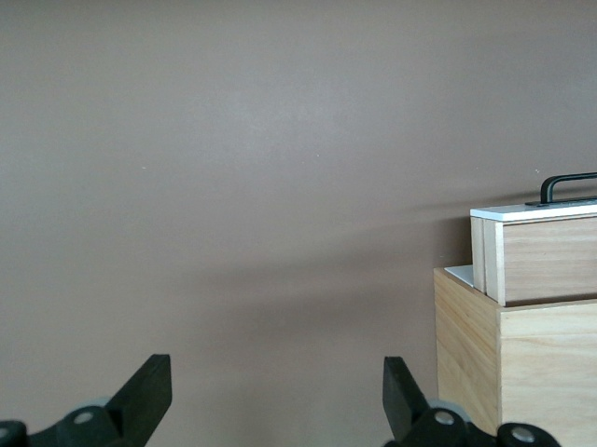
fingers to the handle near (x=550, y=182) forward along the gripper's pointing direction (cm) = 27.6
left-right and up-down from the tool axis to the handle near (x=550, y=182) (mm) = 309 right and 93 up
